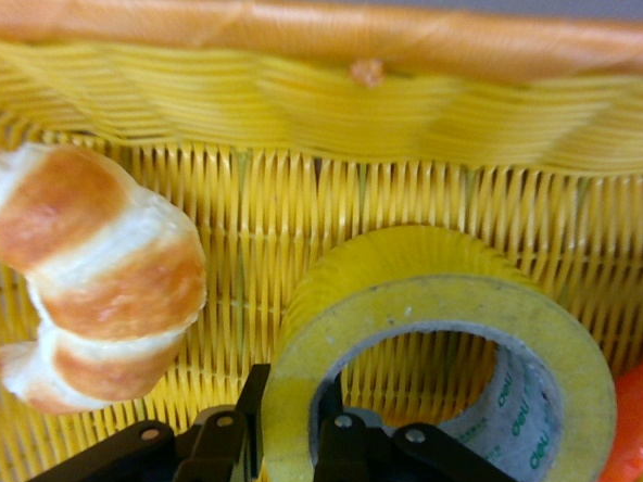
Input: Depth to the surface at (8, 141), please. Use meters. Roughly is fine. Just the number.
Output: 0.15
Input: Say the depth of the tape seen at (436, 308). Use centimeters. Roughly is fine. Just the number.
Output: 12
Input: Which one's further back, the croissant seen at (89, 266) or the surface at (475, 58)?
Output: croissant seen at (89, 266)
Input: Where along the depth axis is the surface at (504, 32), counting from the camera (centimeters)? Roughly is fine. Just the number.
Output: 9
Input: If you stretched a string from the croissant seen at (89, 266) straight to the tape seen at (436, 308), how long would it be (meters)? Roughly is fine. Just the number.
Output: 0.10
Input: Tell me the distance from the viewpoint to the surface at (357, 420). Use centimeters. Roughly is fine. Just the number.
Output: 12
